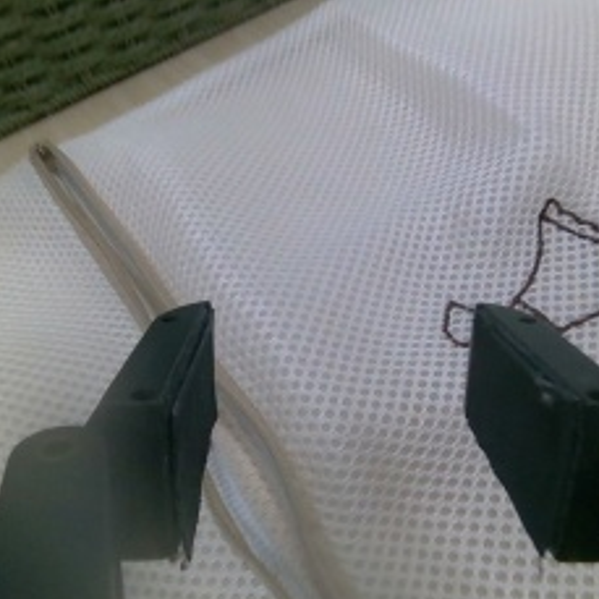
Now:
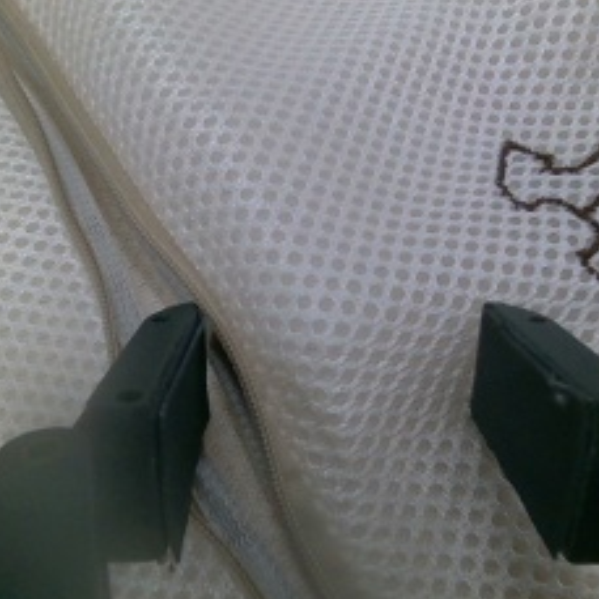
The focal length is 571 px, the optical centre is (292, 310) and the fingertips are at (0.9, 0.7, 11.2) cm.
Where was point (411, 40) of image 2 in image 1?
[381, 239]
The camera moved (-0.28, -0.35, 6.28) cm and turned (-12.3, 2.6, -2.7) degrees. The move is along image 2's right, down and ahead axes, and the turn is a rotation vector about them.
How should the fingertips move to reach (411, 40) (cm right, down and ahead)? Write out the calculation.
In image 1: (381, 239)
Lens distortion: small
Corrected for the turn = (381, 239) rotated by (12.3, -2.6, 2.7) degrees = (365, 114)
Shift in y = 114 - 40 = 74 px
Pixels from centre = 114 - 310 = -196 px
Depth = (focal length × move down - pixels from centre × move ahead) / shift = (571 × (-0.35) - (-196) × 6.28) / 74 = (-199.85 - (-1230.88)) / 74 = 1031.03 / 74 = 13.9 cm
Right of the camera = (x - centre x) × depth / focal length = (411 - 292) × 13.9 / 571 = 2.9 cm
Down from the camera = (y - centre y) × depth / focal length = (40 - 310) × 13.9 / 571 = -6.6 cm
Offset = (right, down, depth) - fingertips = (2.9, -6.6, 13.9) - (0.9, 0.7, 11.2) = (2.0, -7.3, 2.7) cm
Between the fingers? no
